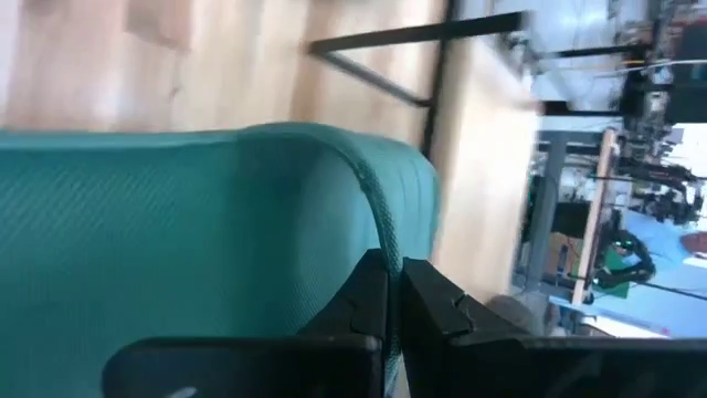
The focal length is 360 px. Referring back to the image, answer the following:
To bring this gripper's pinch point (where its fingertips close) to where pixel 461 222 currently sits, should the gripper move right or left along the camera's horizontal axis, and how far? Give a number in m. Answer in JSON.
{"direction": "right", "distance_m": 0.065}

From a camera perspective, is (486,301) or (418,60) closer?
(486,301)

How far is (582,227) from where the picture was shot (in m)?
2.616

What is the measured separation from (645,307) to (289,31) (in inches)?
168.73

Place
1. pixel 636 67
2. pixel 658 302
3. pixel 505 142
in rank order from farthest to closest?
pixel 658 302, pixel 636 67, pixel 505 142

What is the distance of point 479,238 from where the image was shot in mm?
289

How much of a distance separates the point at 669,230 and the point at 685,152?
24.11 inches

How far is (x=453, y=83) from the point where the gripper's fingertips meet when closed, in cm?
15.9

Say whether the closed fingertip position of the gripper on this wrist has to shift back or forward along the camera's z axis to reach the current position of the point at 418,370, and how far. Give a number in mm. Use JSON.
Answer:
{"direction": "back", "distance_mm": 33}

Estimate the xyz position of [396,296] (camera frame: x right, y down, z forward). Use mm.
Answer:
(10, 24, 88)

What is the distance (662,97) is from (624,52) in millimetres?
452

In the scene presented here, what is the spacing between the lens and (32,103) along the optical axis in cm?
18.0

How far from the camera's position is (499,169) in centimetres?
29.6

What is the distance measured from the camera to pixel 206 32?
0.792 ft

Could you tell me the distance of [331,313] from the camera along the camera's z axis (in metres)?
0.066

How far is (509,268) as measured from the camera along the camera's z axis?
1.223ft

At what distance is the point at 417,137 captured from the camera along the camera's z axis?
1.548 feet

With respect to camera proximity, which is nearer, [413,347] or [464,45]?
[413,347]

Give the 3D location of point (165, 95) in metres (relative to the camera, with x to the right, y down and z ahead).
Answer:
(-0.121, -0.067, 0.228)

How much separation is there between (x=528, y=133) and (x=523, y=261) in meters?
2.789

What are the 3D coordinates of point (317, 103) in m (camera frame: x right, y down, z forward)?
(-0.034, -0.089, 0.329)

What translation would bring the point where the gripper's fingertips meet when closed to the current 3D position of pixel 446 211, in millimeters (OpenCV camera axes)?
(49, -12, 124)

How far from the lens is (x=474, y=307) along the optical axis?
0.227 feet

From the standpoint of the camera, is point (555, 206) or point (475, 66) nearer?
point (475, 66)

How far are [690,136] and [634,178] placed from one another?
471 mm

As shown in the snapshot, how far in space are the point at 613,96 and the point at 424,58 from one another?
3048 mm

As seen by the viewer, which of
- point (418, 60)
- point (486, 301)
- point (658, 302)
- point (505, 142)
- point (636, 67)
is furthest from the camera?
point (658, 302)
